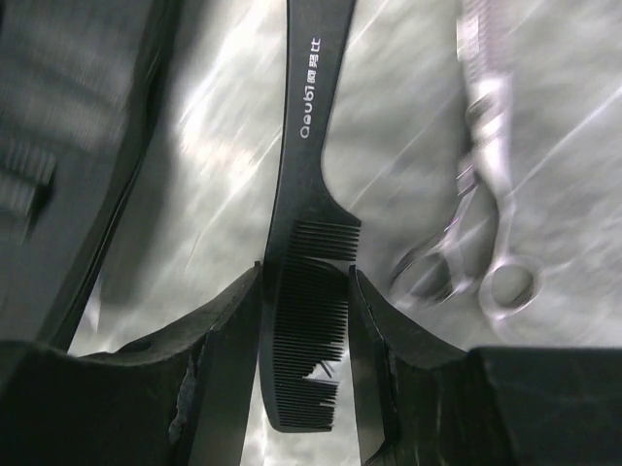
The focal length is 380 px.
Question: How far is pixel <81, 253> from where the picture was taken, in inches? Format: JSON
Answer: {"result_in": 5.4}

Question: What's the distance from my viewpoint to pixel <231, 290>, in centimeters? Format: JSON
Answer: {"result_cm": 11.8}

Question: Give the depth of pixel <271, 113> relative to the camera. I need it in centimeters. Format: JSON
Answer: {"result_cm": 12.7}

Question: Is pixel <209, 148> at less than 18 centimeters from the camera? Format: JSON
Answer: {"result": true}

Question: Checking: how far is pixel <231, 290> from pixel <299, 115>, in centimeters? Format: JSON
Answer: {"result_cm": 6.1}

